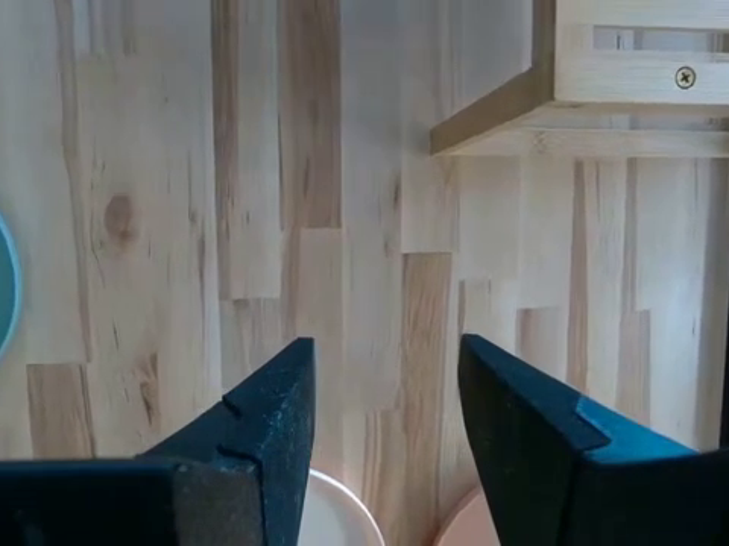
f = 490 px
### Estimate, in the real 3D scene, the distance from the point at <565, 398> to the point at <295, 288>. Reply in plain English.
In the real scene, the point at <565, 398> and the point at <295, 288> are separated by 0.29m, point to point.

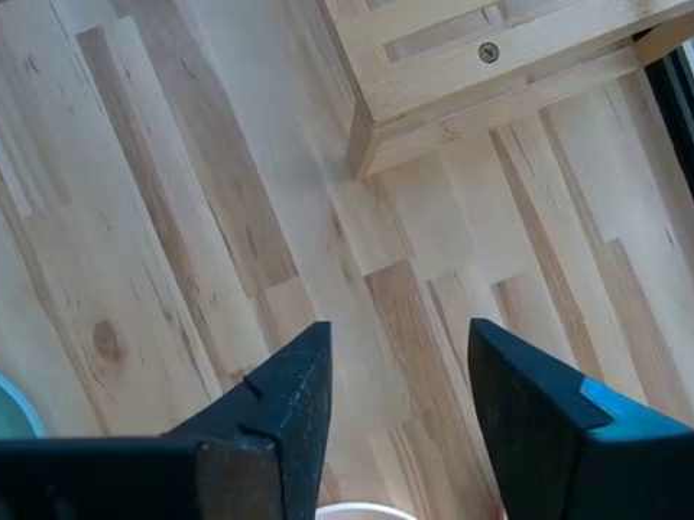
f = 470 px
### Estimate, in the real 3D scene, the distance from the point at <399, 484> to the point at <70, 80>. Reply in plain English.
In the real scene, the point at <399, 484> and the point at <70, 80> are separated by 0.40m, point to point.

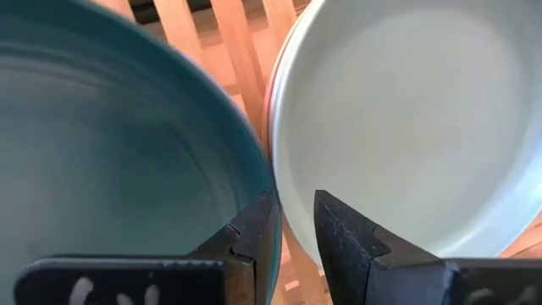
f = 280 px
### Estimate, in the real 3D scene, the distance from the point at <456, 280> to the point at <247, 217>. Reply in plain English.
In the real scene, the point at <456, 280> and the point at <247, 217> are separated by 0.05m, point to point.

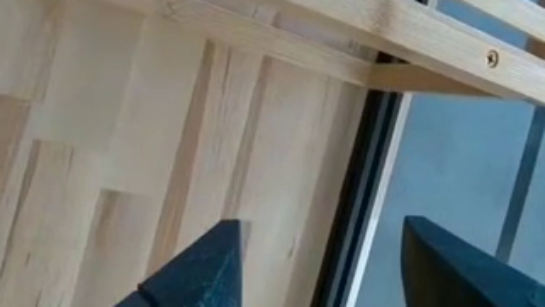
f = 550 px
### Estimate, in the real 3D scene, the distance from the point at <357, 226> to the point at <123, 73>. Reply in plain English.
In the real scene, the point at <357, 226> and the point at <123, 73> are separated by 0.21m, point to point.

